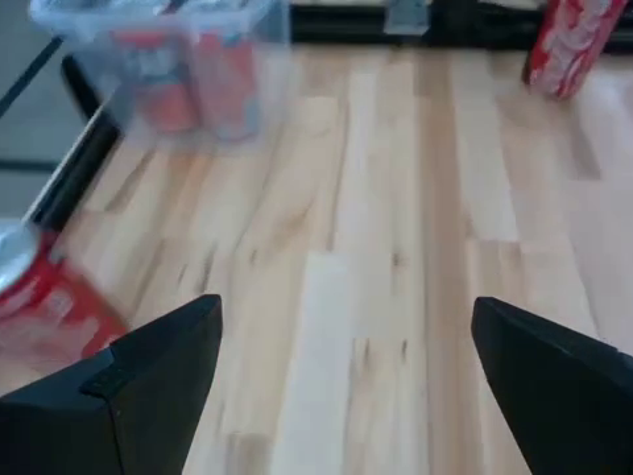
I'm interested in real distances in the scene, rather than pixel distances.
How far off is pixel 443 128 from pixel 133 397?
44.2 cm

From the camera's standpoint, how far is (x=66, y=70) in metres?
0.497

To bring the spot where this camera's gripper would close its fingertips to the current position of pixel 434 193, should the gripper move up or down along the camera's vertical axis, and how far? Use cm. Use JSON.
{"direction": "up", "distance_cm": 6.1}

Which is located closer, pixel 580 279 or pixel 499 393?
pixel 499 393

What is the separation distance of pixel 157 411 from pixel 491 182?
15.46 inches

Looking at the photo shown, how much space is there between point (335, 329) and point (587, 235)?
0.760 feet

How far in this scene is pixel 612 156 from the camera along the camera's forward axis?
0.419 m

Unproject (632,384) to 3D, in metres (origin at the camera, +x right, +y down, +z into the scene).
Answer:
(0.047, 0.022, 0.064)

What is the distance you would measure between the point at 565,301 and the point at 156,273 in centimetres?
32.6

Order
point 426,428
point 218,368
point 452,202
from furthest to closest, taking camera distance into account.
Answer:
point 452,202 > point 218,368 > point 426,428

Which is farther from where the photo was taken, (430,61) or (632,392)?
(430,61)

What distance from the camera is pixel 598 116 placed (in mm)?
456

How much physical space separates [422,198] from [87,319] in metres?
0.288

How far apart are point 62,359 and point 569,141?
0.480 m

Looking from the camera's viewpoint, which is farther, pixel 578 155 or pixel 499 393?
pixel 578 155

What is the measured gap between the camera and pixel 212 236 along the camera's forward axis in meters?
0.375

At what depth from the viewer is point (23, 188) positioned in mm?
1565

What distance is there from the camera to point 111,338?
284 mm

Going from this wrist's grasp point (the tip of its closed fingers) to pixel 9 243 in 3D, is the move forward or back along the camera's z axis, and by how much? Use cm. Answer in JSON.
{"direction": "forward", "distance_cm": 11.2}

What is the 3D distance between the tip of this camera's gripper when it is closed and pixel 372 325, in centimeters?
22.0

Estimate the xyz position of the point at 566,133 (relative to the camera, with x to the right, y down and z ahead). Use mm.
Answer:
(256, -106, 441)

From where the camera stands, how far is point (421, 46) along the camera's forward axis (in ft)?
1.784

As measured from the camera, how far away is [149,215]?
0.392 metres

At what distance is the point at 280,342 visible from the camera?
1.033 feet

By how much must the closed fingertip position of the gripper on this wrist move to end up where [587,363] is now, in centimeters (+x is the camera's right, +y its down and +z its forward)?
(3.6, 0.1, -4.0)

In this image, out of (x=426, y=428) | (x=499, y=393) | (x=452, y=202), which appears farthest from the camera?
(x=452, y=202)

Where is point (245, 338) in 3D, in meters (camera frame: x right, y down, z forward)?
(-0.053, 0.075, 0.318)
